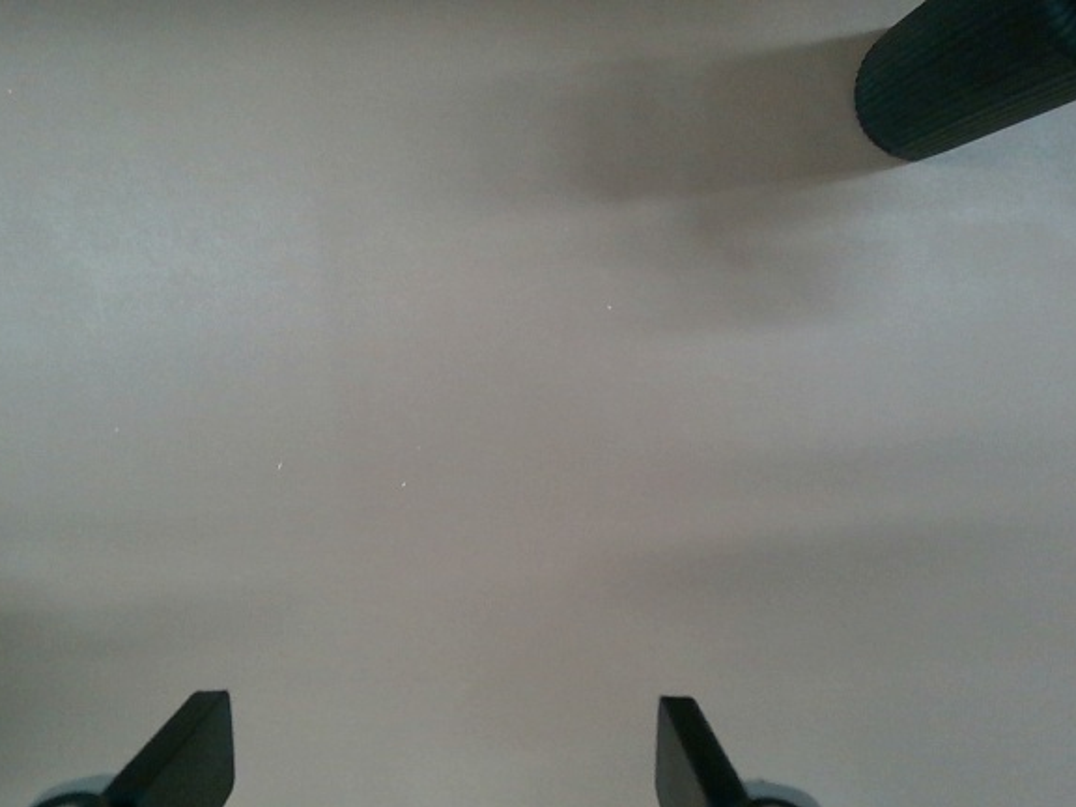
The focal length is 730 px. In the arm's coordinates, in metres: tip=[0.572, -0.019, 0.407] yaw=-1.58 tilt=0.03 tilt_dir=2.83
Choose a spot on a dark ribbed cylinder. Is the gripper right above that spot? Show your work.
Dark ribbed cylinder: at (962, 70)
Where the gripper would land: (484, 454)
Offset right in the picture: about 0.266 m
Offset up in the picture: about 0.229 m
Picture right, in the arm's axes = (cos(yaw), sin(yaw)) = (cos(-1.58), sin(-1.58)) = (-0.009, -1.000)
Picture up, in the arm's axes = (-sin(yaw), cos(yaw)) = (1.000, -0.009)
Move = offset right * picture right + offset up * picture up = 0.266 * (-0.009, -1.000) + 0.229 * (1.000, -0.009) = (0.227, -0.268) m
Goal = tip + move = (0.572, -0.019) + (0.227, -0.268) = (0.799, -0.287) m
Length of the move = sqrt(0.227^2 + (-0.268)^2) = 0.351 m
Lined up (within 0.02 m)? 0.351 >= 0.02, so no
